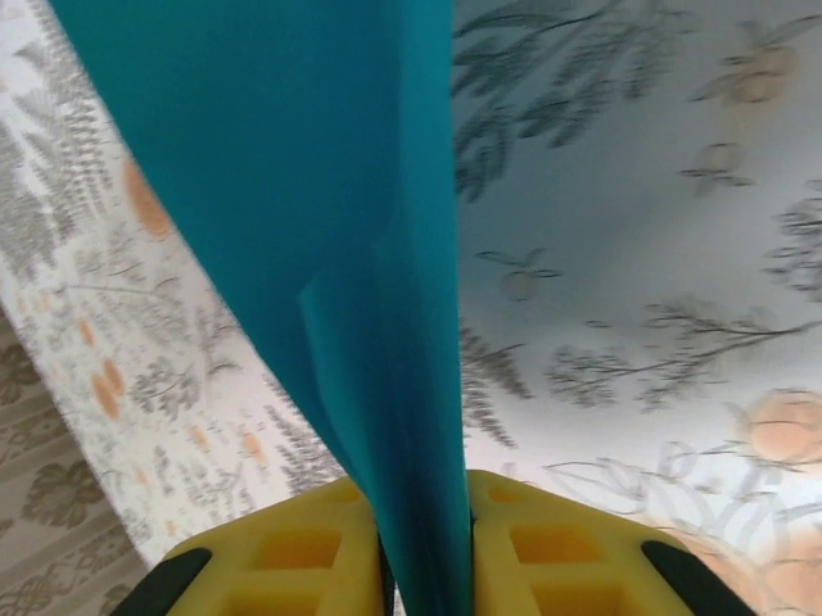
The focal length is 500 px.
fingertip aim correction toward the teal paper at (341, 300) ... 0.01 m to the left; 0.04 m up
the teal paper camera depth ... 0.07 m
